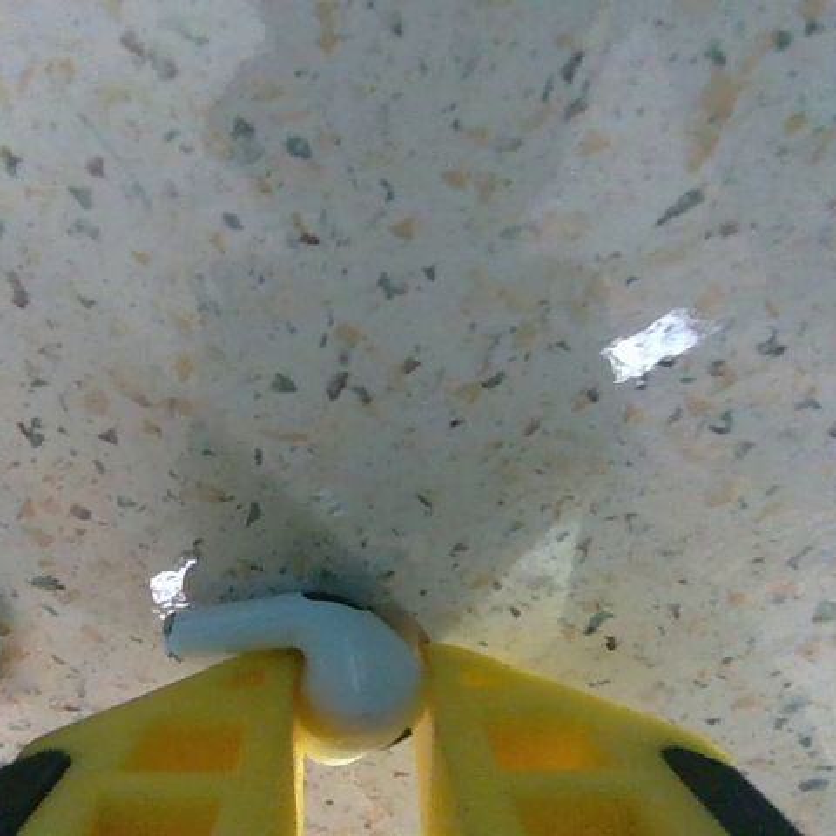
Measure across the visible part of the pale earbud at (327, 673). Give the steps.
True span ~ 2.7 cm
Edges: (230, 603), (408, 731)
Span in pixels = sqrt((408 - 230)**2 + (731 - 603)**2) = 219 px
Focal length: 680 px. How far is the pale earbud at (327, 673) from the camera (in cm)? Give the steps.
Distance = focal length * true span / span in pixels = 680 * 2.7 / 219 = 8.4 cm
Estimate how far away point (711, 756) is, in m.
0.061
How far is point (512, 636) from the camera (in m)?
0.088
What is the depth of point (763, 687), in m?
0.089
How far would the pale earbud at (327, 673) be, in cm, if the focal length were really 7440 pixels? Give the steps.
Distance = focal length * true span / span in pixels = 7440 * 2.7 / 219 = 91.7 cm
